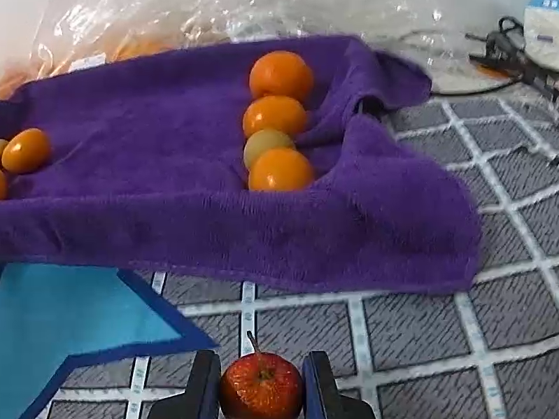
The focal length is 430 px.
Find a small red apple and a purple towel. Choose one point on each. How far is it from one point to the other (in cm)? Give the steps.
Small red apple: at (262, 385), depth ≈ 10.6 cm
Purple towel: at (110, 215), depth ≈ 18.5 cm
Difference across the image ≈ 8.4 cm
Depth difference = 18.5 − 10.6 = 7.9 cm
Total distance = √(difference across the image² + depth difference²) = √(8.4² + 7.9²) = 11.5 cm
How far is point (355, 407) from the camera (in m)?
0.09
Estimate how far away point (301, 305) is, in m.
0.17
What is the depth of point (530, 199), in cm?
18.1
